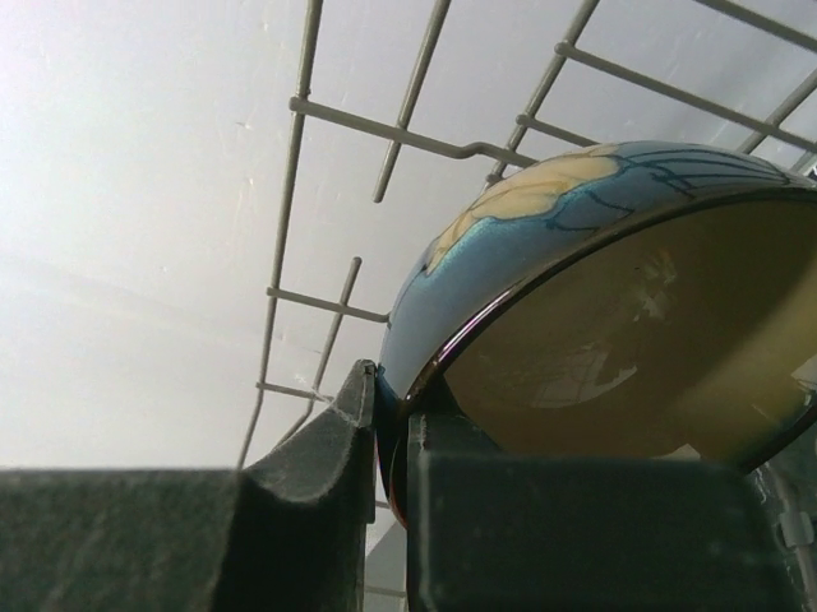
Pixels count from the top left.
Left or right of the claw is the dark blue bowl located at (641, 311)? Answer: Right, I think.
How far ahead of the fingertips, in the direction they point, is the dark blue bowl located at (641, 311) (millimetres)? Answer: That'd be 25 millimetres.
